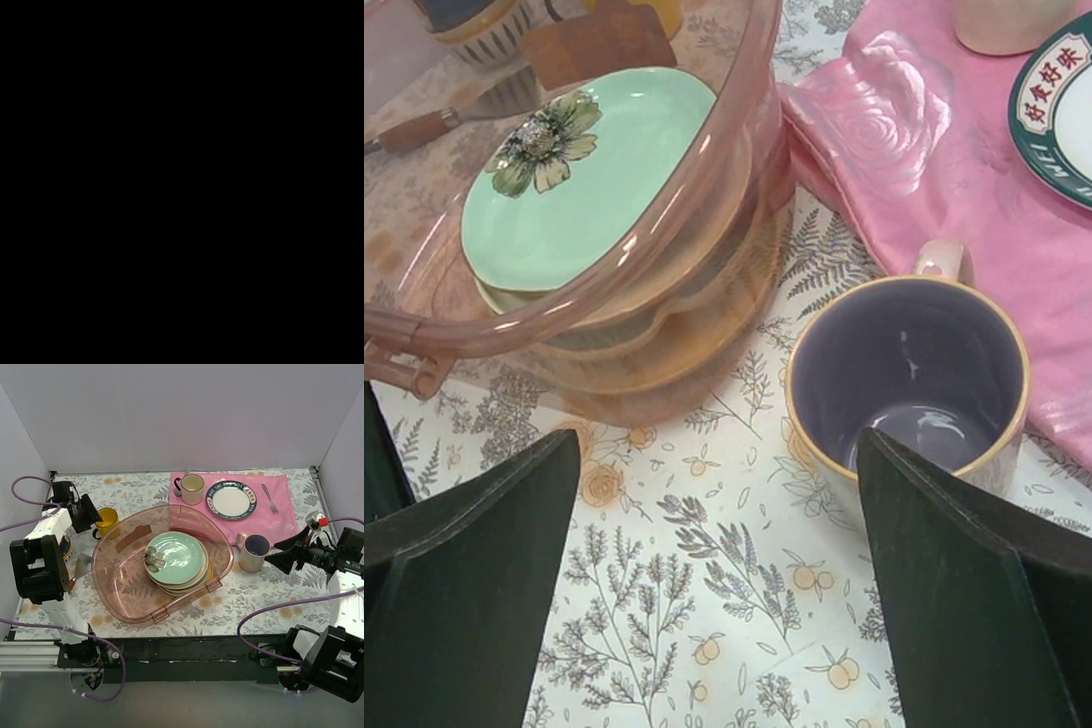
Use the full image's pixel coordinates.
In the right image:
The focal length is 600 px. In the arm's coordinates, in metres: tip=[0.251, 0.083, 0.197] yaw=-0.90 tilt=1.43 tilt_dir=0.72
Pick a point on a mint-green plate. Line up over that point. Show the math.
Mint-green plate: pixel (598, 177)
Going straight down, the gripper lands at: (837, 591)
Error right in the picture ≈ -0.128 m
Error up in the picture ≈ 0.267 m
Picture right, in the arm's axes = (cos(yaw), sin(yaw)) = (cos(-0.90), sin(-0.90)) = (0.622, -0.783)
Picture up, in the arm's axes = (-sin(yaw), cos(yaw)) = (0.783, 0.622)
Move = error right × picture right + error up × picture up = -0.128 × (0.622, -0.783) + 0.267 × (0.783, 0.622) = (0.129, 0.266) m
Goal = tip + move = (0.251, 0.083) + (0.129, 0.266) = (0.380, 0.349) m
Distance to move = √(0.129² + 0.266²) = 0.296 m
Lined up before moving (within 0.02 m)? 0.296 ≥ 0.02, so no
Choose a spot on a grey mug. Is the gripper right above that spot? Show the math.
Grey mug: pixel (905, 376)
Going straight down, the gripper lands at: (837, 591)
Error right in the picture ≈ 0.049 m
Error up in the picture ≈ 0.084 m
Picture right, in the arm's axes = (cos(yaw), sin(yaw)) = (cos(-0.90), sin(-0.90)) = (0.622, -0.783)
Picture up, in the arm's axes = (-sin(yaw), cos(yaw)) = (0.783, 0.622)
Move = error right × picture right + error up × picture up = 0.049 × (0.622, -0.783) + 0.084 × (0.783, 0.622) = (0.096, 0.014) m
Goal = tip + move = (0.251, 0.083) + (0.096, 0.014) = (0.347, 0.097) m
Distance to move = √(0.096² + 0.014²) = 0.097 m
Lined up (within 0.02 m)? 0.097 ≥ 0.02, so no
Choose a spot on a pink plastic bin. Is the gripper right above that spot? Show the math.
Pink plastic bin: pixel (384, 322)
Going straight down, the gripper lands at: (837, 591)
Error right in the picture ≈ -0.163 m
Error up in the picture ≈ 0.091 m
Picture right, in the arm's axes = (cos(yaw), sin(yaw)) = (cos(-0.90), sin(-0.90)) = (0.622, -0.783)
Picture up, in the arm's axes = (-sin(yaw), cos(yaw)) = (0.783, 0.622)
Move = error right × picture right + error up × picture up = -0.163 × (0.622, -0.783) + 0.091 × (0.783, 0.622) = (-0.030, 0.184) m
Goal = tip + move = (0.251, 0.083) + (-0.030, 0.184) = (0.221, 0.267) m
Distance to move = √((-0.030)² + 0.184²) = 0.186 m
Lined up (within 0.02 m)? 0.186 ≥ 0.02, so no
